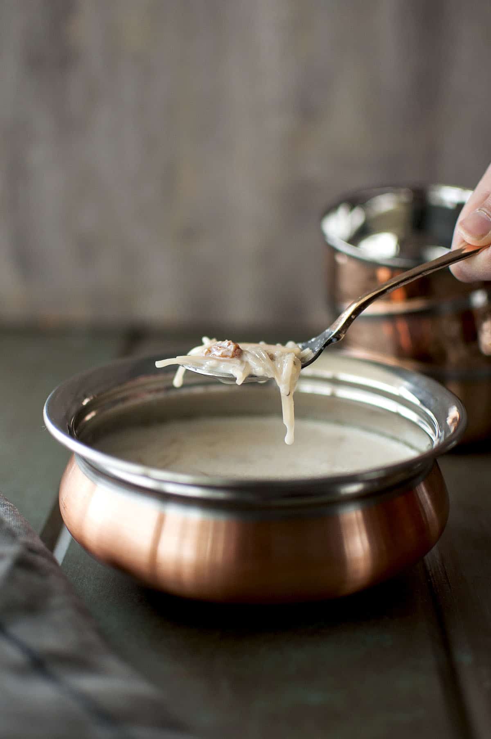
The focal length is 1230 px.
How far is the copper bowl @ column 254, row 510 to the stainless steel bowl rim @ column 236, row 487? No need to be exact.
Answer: 15 millimeters
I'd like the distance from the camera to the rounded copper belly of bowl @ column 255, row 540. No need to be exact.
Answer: 428 millimeters
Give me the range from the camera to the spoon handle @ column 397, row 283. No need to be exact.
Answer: 504 millimeters
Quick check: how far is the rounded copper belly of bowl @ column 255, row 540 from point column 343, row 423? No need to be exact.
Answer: 153 millimeters
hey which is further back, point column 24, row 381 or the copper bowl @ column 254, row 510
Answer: Point column 24, row 381
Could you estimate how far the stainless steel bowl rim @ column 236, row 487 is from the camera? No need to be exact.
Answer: 418 millimeters
